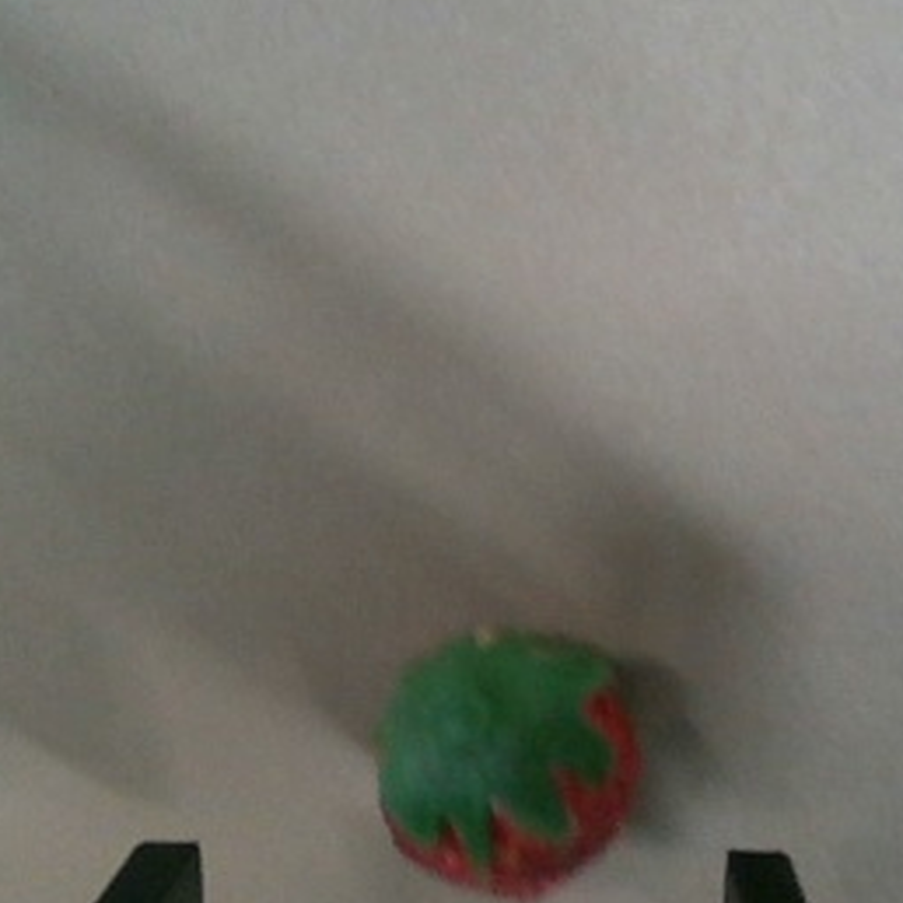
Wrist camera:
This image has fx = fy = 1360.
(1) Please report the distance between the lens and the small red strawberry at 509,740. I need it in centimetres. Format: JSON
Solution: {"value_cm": 16.0}
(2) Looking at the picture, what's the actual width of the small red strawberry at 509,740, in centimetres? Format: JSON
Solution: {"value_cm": 3.1}
